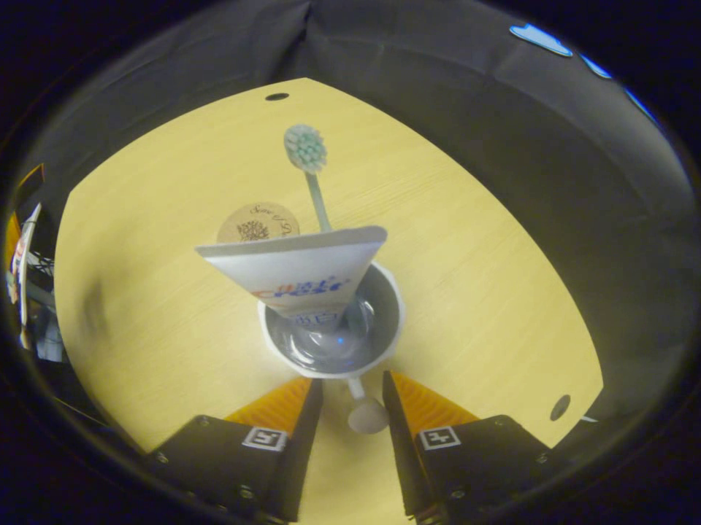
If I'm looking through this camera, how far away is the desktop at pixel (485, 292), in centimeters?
That's 25 cm.

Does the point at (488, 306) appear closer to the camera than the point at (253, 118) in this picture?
Yes

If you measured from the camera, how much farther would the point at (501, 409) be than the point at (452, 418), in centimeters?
Around 10 cm deeper.

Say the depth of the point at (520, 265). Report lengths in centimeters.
It's 28 cm away.

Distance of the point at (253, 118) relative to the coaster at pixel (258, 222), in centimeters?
31 cm

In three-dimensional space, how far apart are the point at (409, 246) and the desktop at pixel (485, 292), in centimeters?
roughly 12 cm

